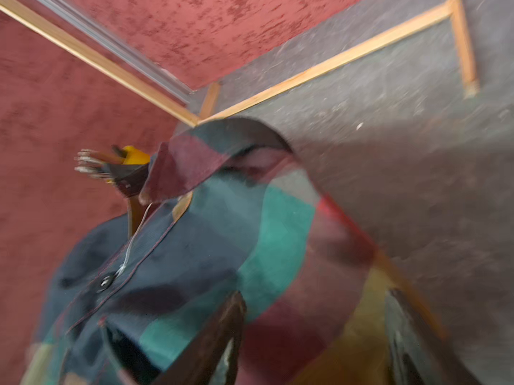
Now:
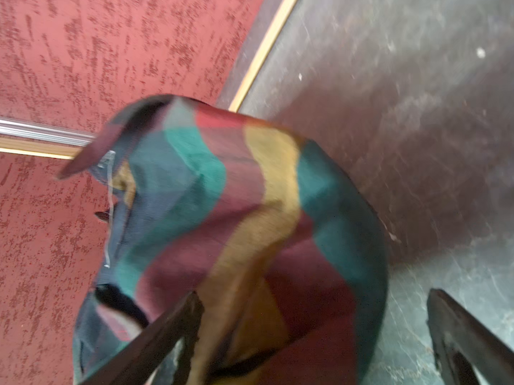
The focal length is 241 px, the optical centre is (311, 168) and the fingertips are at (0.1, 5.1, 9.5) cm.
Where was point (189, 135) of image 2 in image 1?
[297, 210]
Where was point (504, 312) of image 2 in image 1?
out of view
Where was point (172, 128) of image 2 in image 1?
[283, 191]
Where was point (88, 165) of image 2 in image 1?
[176, 194]
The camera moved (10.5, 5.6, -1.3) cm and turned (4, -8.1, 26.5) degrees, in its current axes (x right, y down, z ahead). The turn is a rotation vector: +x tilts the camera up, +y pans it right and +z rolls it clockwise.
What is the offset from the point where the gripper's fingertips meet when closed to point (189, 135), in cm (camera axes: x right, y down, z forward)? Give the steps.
In image 1: (297, 210)
Lens distortion: small
Without the rotation = (297, 210) rotated by (-4, 8.1, -26.5) degrees = (355, 221)
Parallax in x = 355 - 189 = 166 px
Pixels from centre = 355 - 311 = 44 px
Depth = (focal length · move right - pixels from centre · move ahead) / parallax = (241 · 10.5 - 44 · (-1.3)) / 166 = (2530.5 - (-57.2)) / 166 = 2587.7 / 166 = 15.6 cm
Right of the camera = (x - centre x) · depth / focal length = (189 - 311) · 15.6 / 241 = -7.9 cm
Down from the camera = (y - centre y) · depth / focal length = (135 - 168) · 15.6 / 241 = -2.1 cm
From the fingertips = (right, down, depth) - fingertips = (-7.9, -2.1, 15.6) - (0.1, 5.1, 9.5) = (-8.0, -7.2, 6.1) cm
Between the fingers? no
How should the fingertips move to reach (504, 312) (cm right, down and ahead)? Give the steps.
In image 1: out of view, so can't triangulate
Estimated depth ≈ 13.7 cm
Right of the camera ≈ 11.0 cm
Down from the camera ≈ 7.7 cm
From the fingertips = (right, down, depth) - fingertips = (11.0, 7.7, 13.7) - (0.1, 5.1, 9.5) = (10.9, 2.6, 4.2) cm
Between the fingers? no
